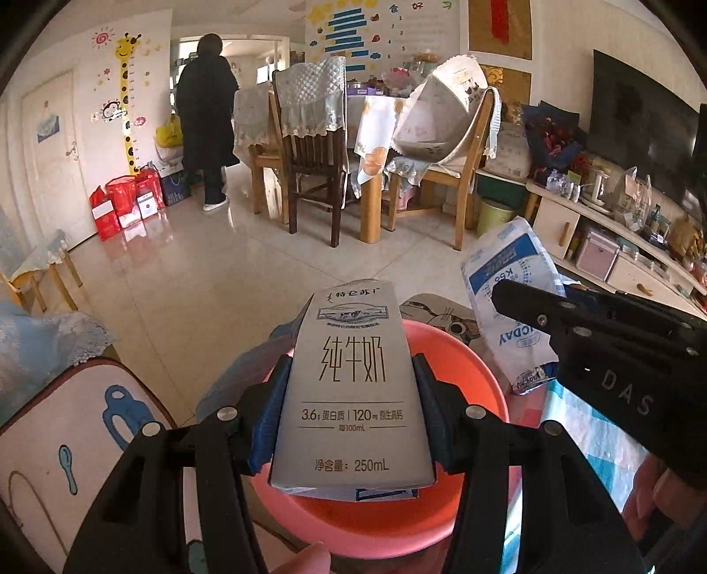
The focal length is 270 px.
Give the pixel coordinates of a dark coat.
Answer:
(208, 111)

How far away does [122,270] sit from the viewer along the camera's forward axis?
4.235ft

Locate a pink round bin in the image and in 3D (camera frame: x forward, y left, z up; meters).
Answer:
(469, 367), at (0.245, -0.112, -0.074)

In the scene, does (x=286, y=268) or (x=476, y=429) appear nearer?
(x=476, y=429)

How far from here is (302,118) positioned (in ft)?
3.294

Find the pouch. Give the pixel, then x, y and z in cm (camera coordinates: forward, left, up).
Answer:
(499,261), at (13.8, -8.1, 1.8)

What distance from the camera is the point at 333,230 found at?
1376 millimetres

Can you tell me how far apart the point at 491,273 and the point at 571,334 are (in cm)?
7.7

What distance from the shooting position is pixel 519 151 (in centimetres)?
120.2

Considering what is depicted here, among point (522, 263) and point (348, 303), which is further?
point (348, 303)

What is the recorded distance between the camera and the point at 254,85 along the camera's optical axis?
112.1cm

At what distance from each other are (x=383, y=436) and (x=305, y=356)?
0.051 m

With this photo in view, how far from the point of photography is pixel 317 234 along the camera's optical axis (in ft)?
5.072

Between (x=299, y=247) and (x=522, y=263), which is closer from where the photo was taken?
(x=522, y=263)

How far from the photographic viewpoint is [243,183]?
8.025 feet

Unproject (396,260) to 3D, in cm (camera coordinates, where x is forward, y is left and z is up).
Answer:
(133.3, -20.3, 15.9)

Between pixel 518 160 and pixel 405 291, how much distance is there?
1047 mm

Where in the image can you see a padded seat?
[66, 442]

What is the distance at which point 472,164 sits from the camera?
113.6 cm

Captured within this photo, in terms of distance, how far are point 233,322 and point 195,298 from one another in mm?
294

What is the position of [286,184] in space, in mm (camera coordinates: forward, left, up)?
(1397, 386, 601)
